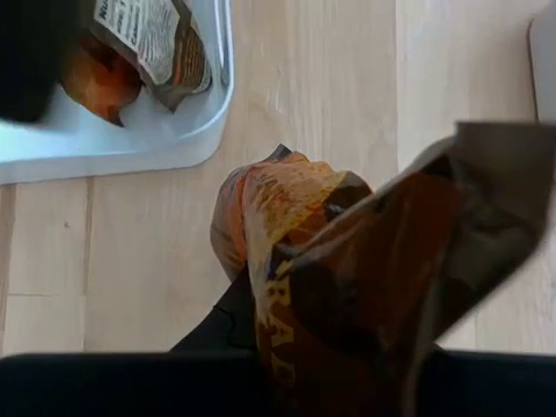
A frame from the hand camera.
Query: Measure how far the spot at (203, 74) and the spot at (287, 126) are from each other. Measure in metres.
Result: 0.060
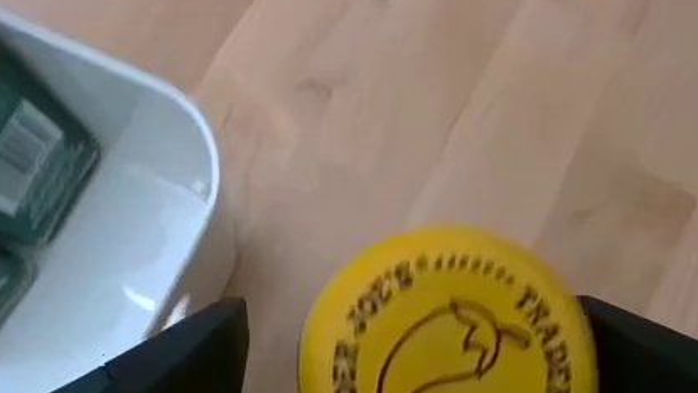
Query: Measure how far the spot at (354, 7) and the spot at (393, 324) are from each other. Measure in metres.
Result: 0.167
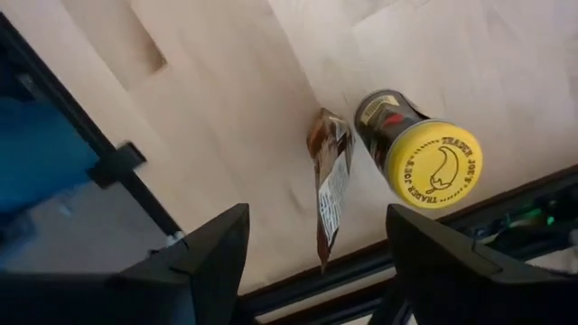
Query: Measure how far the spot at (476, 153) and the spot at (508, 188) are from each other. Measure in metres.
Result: 0.167
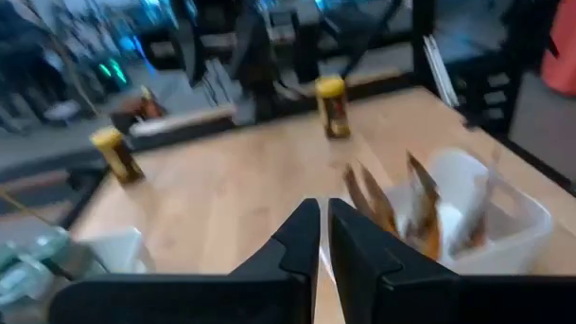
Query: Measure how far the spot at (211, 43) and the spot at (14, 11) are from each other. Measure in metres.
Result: 4.783
